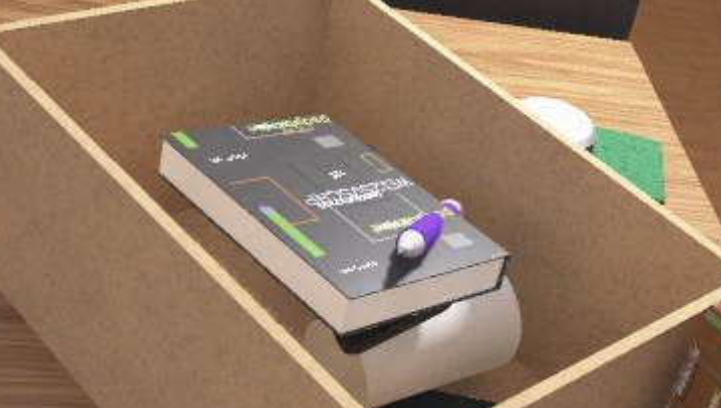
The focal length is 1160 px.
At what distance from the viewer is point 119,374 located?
0.66 metres

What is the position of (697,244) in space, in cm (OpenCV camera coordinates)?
(18.9, 2.2, 63.7)

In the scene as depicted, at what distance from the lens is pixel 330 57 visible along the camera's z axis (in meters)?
0.86

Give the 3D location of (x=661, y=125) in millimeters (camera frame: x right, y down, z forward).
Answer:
(286, -76, 1094)

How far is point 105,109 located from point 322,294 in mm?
243

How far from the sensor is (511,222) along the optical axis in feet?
2.47

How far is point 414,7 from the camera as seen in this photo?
1237 millimetres

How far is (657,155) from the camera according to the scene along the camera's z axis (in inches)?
38.21

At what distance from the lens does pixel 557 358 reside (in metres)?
0.75

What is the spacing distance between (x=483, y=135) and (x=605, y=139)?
0.847ft

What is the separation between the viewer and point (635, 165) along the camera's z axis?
951mm

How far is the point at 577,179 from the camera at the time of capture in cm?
69.8

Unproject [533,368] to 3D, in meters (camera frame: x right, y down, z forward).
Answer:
(0.116, 0.111, 0.774)

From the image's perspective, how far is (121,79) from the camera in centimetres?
76.3
